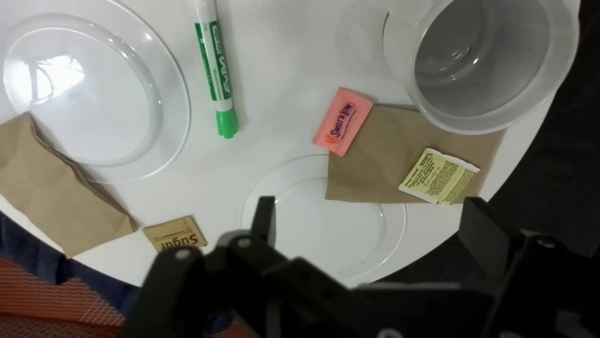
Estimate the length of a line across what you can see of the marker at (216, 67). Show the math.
True size ≈ 1.9 cm
Opposite edges: (205, 70), (227, 66)
Apparent size = √((227 - 205)² + (70 - 66)²) = 22 px
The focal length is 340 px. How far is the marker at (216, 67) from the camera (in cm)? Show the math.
Depth = focal length × true size / apparent size = 340 × 1.9 / 22 = 29.4 cm
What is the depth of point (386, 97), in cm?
31.7
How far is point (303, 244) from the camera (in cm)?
41.3
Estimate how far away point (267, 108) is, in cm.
32.2
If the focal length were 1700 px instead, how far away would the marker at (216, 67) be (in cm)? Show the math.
Depth = focal length × true size / apparent size = 1700 × 1.9 / 22 = 146.8 cm
